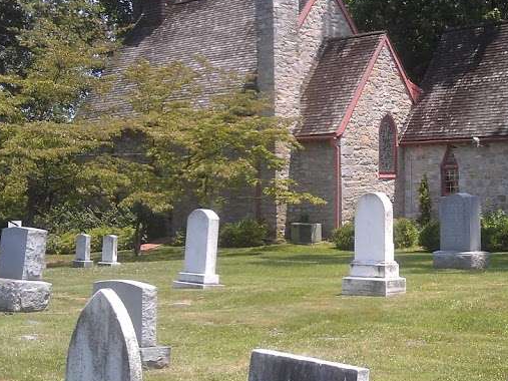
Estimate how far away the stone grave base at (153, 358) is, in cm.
986.7
